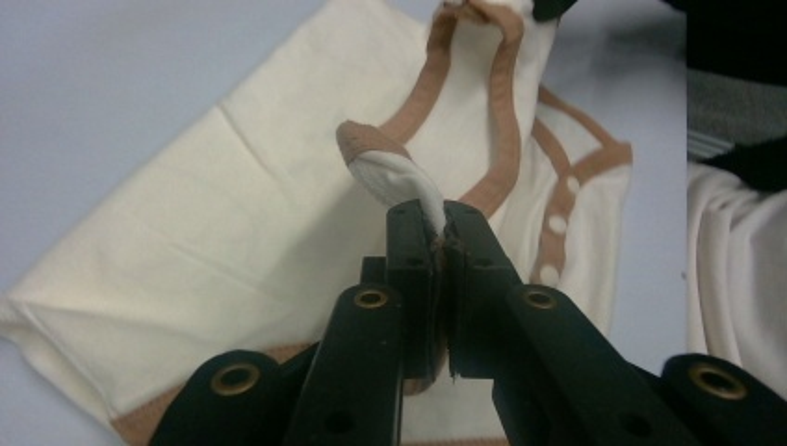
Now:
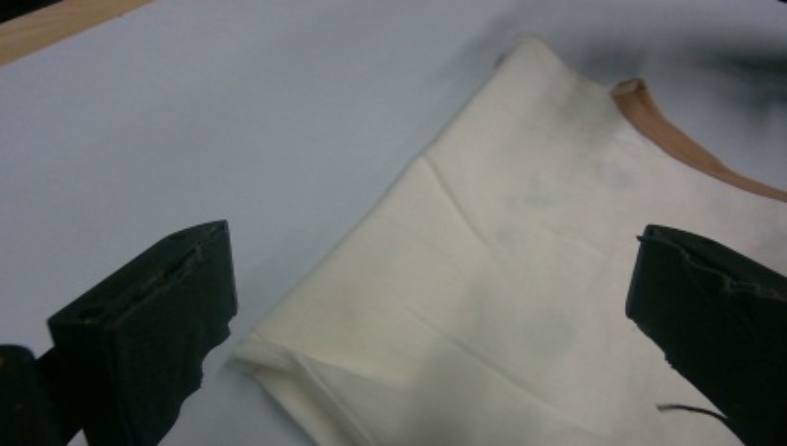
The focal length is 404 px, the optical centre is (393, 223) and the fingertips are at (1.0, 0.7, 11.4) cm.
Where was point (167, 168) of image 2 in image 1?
out of view
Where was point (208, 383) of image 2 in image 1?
out of view
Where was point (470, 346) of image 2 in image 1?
[236, 271]
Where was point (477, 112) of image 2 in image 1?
[283, 56]
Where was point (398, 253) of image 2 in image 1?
[173, 197]
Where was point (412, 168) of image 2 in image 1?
[205, 116]
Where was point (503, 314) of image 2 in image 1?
[279, 239]
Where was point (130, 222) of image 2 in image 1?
out of view
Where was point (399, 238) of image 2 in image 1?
[178, 183]
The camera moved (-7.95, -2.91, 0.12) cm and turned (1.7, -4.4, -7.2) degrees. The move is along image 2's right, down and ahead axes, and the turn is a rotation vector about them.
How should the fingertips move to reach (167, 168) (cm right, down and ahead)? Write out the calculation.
Match in image 1: out of view, so can't triangulate
Depth by eye: about 21.3 cm
Right of the camera = (x - centre x) * depth / focal length = (167 - 393) * 21.3 / 404 = -11.9 cm
Down from the camera = (y - centre y) * depth / focal length = (168 - 223) * 21.3 / 404 = -2.9 cm
Offset = (right, down, depth) - fingertips = (-11.9, -2.9, 21.3) - (1.0, 0.7, 11.4) = (-12.9, -3.6, 9.9) cm
Is that point where the fingertips would close? no
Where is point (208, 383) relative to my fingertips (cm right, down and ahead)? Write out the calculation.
Match in image 1: out of view, so can't triangulate
Depth by eye: about 15.0 cm
Right of the camera = (x - centre x) * depth / focal length = (208 - 393) * 15.0 / 404 = -6.9 cm
Down from the camera = (y - centre y) * depth / focal length = (383 - 223) * 15.0 / 404 = 5.9 cm
Offset = (right, down, depth) - fingertips = (-6.9, 5.9, 15.0) - (1.0, 0.7, 11.4) = (-7.9, 5.2, 3.6) cm
Is that point where the fingertips would close? no
